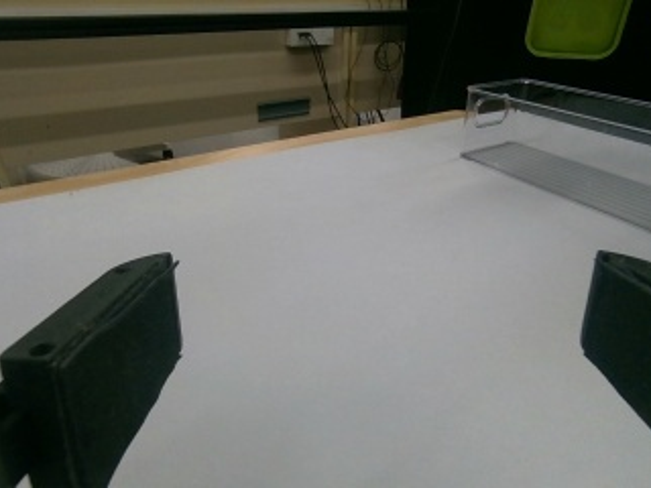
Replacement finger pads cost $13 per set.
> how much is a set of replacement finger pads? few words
$13 per set
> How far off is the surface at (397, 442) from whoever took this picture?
0.180 m
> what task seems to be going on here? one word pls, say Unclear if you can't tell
Unclear
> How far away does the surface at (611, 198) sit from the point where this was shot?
0.384 m
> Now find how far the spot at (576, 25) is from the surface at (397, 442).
0.388 m
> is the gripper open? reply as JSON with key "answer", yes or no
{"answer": "yes"}
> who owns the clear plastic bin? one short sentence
Can't tell who owns it from the photo.
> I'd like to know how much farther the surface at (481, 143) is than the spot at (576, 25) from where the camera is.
0.070 m
